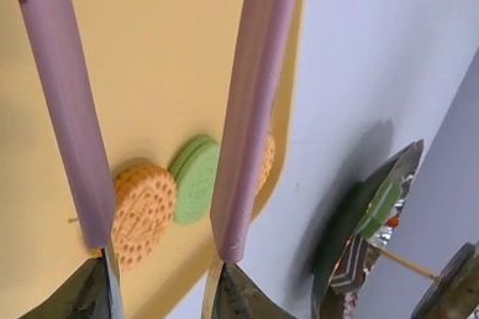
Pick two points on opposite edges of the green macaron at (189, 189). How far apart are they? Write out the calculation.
Physical size ≈ 4.5 cm
Edges: (183, 224), (199, 135)
Apparent size = √((199 - 183)² + (224 - 135)²) = 90 px
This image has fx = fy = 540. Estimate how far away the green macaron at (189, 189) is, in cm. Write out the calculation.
Depth = focal length · physical size / apparent size = 540 · 4.5 / 90 = 27.0 cm
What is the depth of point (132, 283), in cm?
27.1
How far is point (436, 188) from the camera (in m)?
0.870
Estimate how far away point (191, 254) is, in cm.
31.2
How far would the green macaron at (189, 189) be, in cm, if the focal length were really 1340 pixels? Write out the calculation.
Depth = focal length · physical size / apparent size = 1340 · 4.5 / 90 = 67.0 cm
